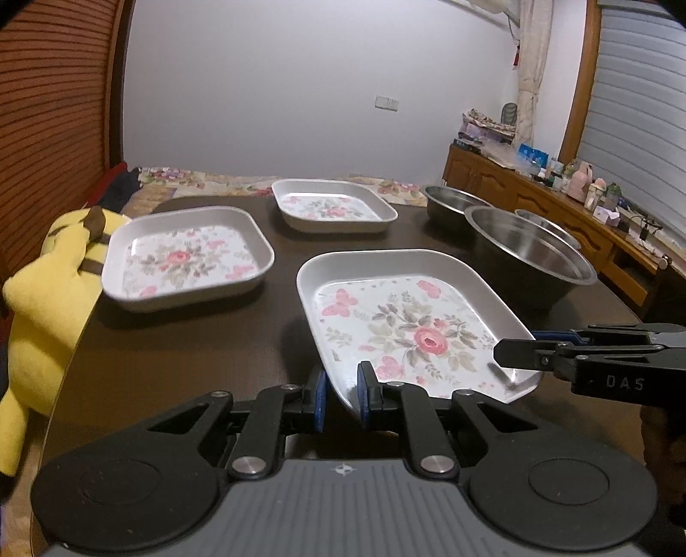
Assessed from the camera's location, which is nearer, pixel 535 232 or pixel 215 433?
pixel 215 433

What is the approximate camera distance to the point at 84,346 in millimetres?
170

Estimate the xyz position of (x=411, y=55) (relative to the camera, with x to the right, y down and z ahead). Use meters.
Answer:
(0.443, -1.701, 1.728)

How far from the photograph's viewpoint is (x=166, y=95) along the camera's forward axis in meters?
1.51

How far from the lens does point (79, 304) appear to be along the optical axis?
0.996 feet

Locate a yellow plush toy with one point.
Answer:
(47, 291)

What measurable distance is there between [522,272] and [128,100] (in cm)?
236.5

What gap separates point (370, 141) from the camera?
6.831 ft

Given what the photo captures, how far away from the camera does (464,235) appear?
432mm

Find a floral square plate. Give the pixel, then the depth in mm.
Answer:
(412, 330), 208 mm

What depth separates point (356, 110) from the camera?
75.89 inches

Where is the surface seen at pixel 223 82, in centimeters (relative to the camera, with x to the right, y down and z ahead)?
(-79.3, -138.4, 157.9)

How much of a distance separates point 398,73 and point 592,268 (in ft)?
7.05

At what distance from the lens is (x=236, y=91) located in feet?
5.39

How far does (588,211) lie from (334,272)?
5.606 feet

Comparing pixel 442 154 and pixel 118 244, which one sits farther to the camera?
pixel 442 154

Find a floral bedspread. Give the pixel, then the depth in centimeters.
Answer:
[206, 182], 118.5 centimeters

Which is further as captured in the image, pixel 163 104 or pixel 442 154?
pixel 442 154

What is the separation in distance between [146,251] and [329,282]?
0.645 feet

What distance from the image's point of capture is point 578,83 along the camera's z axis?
1307mm
